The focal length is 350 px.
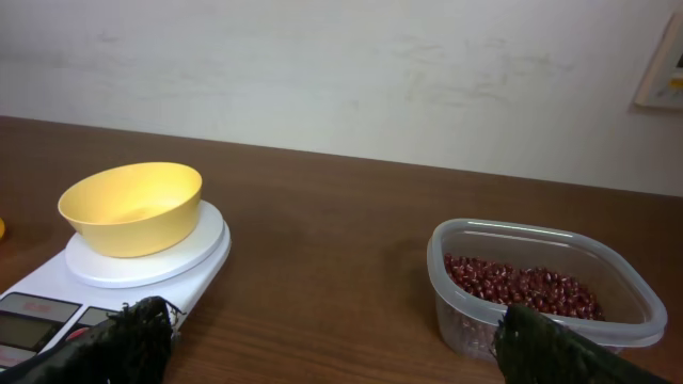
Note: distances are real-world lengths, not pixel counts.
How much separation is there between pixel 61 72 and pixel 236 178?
0.45 meters

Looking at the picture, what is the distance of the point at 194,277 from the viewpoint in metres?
0.31

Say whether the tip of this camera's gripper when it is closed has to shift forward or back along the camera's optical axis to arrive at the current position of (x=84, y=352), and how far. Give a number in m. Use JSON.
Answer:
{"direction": "back", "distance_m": 0.030}

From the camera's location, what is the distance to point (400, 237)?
42.4 centimetres

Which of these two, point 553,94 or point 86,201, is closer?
point 86,201

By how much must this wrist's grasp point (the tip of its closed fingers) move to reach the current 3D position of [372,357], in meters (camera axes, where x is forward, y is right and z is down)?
(0.183, 0.028, 0.099)

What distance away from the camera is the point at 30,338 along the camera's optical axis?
10.11 inches

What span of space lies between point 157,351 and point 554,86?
60.6cm

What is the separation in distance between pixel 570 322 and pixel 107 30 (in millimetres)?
773

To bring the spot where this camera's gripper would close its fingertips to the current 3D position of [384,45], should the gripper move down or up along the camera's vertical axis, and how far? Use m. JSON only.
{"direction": "up", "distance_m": 0.262}

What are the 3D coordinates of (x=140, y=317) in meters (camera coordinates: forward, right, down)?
(0.082, -0.047, 0.030)

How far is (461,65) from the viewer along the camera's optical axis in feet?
1.75

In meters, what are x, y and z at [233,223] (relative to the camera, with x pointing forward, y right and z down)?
(0.432, -0.131, 0.040)

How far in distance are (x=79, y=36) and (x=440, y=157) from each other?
26.90 inches

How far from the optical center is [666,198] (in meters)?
0.55

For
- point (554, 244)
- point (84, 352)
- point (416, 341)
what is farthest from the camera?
point (554, 244)

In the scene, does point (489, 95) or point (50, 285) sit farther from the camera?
point (489, 95)

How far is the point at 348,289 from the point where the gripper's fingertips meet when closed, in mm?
256

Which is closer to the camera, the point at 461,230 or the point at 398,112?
the point at 461,230

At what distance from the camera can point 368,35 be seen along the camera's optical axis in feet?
1.76

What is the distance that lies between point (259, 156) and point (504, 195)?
16.15 inches

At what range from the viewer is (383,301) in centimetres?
33.2

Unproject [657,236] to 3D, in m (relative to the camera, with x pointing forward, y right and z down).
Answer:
(0.457, 0.425, 0.060)

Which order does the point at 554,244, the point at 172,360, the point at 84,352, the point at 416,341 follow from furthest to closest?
1. the point at 554,244
2. the point at 416,341
3. the point at 172,360
4. the point at 84,352

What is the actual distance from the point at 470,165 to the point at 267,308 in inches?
17.20

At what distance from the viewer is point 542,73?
1.693ft

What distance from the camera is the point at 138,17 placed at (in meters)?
0.59
